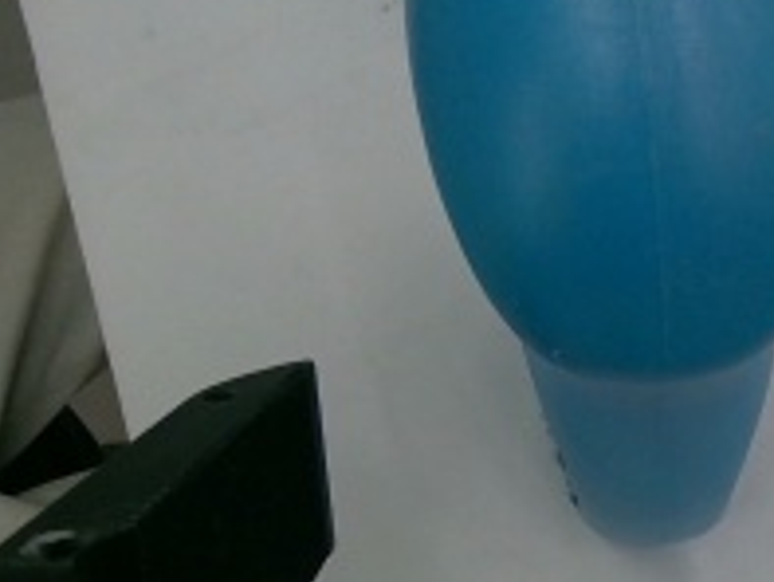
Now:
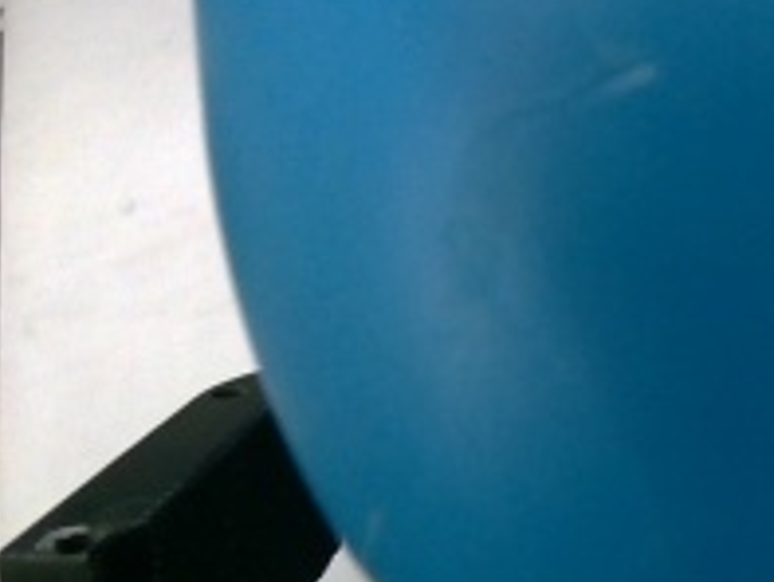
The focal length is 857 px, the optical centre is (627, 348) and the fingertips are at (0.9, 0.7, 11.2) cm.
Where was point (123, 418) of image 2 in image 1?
[182, 221]
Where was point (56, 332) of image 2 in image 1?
[109, 147]
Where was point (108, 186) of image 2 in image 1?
[124, 12]
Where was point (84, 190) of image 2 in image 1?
[103, 15]
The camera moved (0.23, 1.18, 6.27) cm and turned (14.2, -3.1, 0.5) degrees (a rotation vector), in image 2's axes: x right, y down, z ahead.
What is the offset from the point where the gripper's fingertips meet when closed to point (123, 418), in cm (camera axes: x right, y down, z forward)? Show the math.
Match in image 1: (182, 221)
Lens distortion: small
Without the rotation = (182, 221) rotated by (-14.2, 3.1, -0.5) degrees = (241, 439)
Shift in x = 241 - 123 = 118 px
Pixels from centre = 241 - 627 = -386 px
Depth = (focal length * move right - pixels from centre * move ahead) / shift = (857 * 0.23 - (-386) * 6.27) / 118 = (197.11 - (-2420.22)) / 118 = 2617.33 / 118 = 22.2 cm
Right of the camera = (x - centre x) * depth / focal length = (123 - 627) * 22.2 / 857 = -13.1 cm
Down from the camera = (y - centre y) * depth / focal length = (418 - 348) * 22.2 / 857 = 1.8 cm
Offset = (right, down, depth) - fingertips = (-13.1, 1.8, 22.2) - (0.9, 0.7, 11.2) = (-14.0, 1.1, 11.0) cm
Between the fingers? no
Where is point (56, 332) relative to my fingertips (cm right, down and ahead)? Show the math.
Match in image 1: (109, 147)
Lens distortion: small
Without the rotation = (109, 147) rotated by (-14.2, 3.1, -0.5) degrees = (182, 370)
Shift in x = 182 - 56 = 126 px
Pixels from centre = 182 - 627 = -445 px
Depth = (focal length * move right - pixels from centre * move ahead) / shift = (857 * 0.23 - (-445) * 6.27) / 126 = (197.11 - (-2790.15)) / 126 = 2987.26 / 126 = 23.7 cm
Right of the camera = (x - centre x) * depth / focal length = (56 - 627) * 23.7 / 857 = -15.8 cm
Down from the camera = (y - centre y) * depth / focal length = (332 - 348) * 23.7 / 857 = -0.4 cm
Offset = (right, down, depth) - fingertips = (-15.8, -0.4, 23.7) - (0.9, 0.7, 11.2) = (-16.7, -1.1, 12.5) cm
Between the fingers? no
